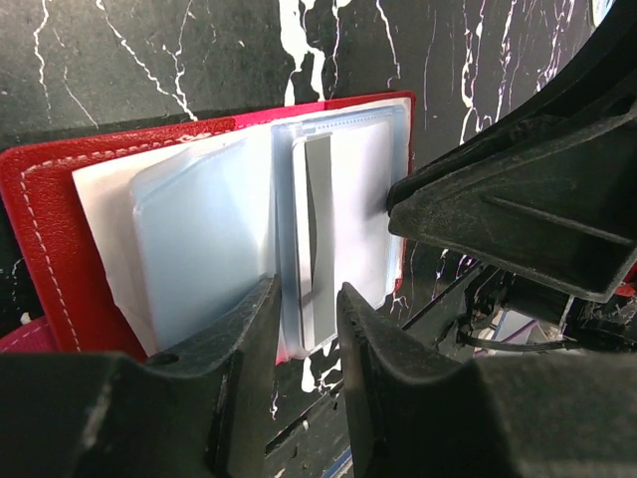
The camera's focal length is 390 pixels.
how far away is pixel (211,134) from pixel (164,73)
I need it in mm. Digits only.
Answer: 20
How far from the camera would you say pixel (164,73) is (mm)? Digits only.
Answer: 100
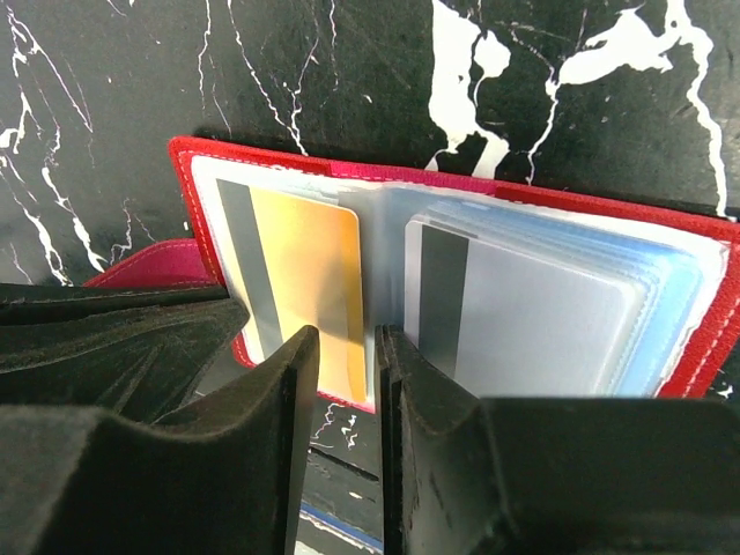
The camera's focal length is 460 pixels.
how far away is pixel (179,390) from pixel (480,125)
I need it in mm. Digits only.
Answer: 129
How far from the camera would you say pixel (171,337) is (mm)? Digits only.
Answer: 147
